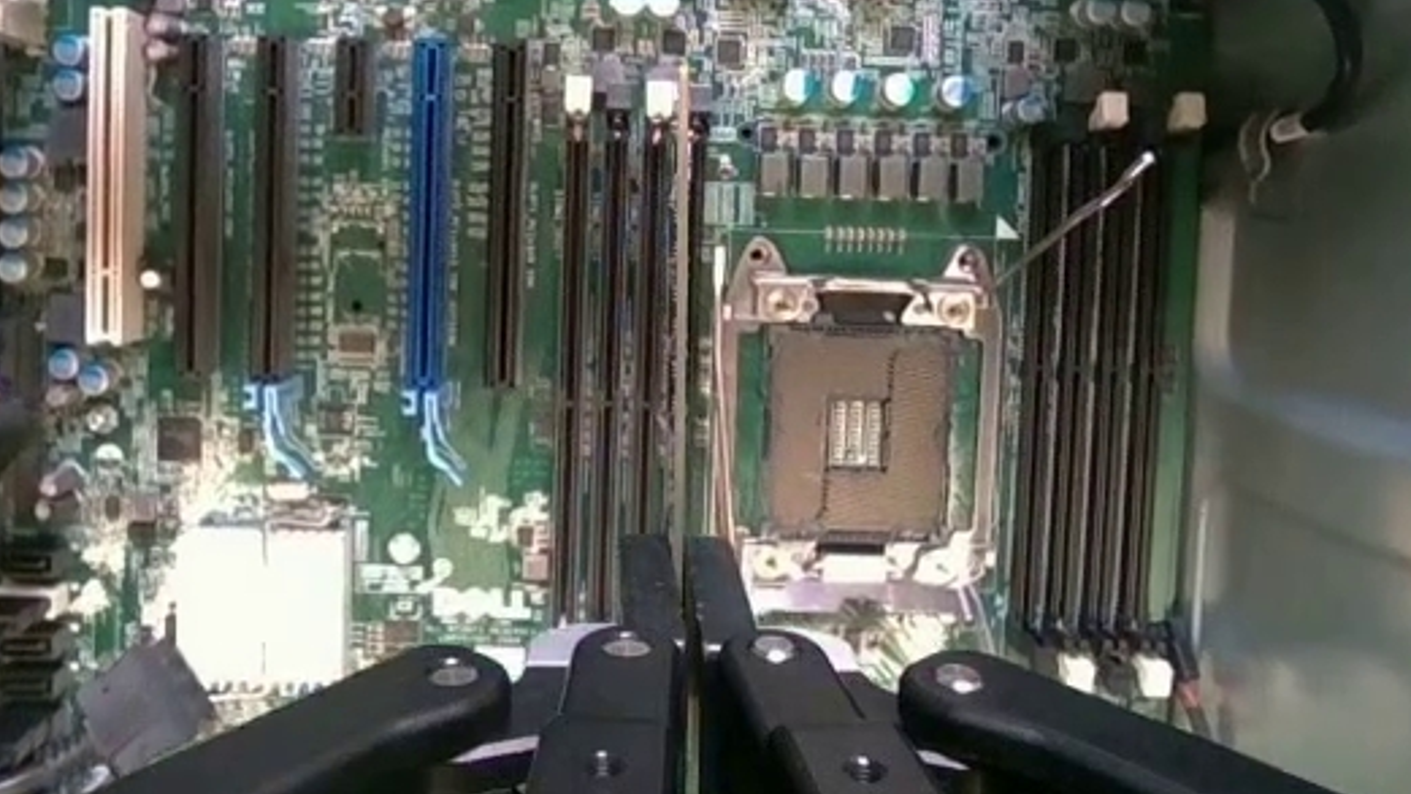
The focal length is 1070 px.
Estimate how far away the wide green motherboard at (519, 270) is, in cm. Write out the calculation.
Real size ≈ 31.6 cm
Edges: (14, 302), (1196, 228)
Size in the image = √((1196 - 14)² + (302 - 228)²) = 1184 px
Depth = focal length × real size / size in the image = 1070 × 31.6 / 1184 = 28.6 cm
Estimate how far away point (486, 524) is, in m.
0.286
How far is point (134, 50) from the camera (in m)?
0.268
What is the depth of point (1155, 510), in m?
0.287
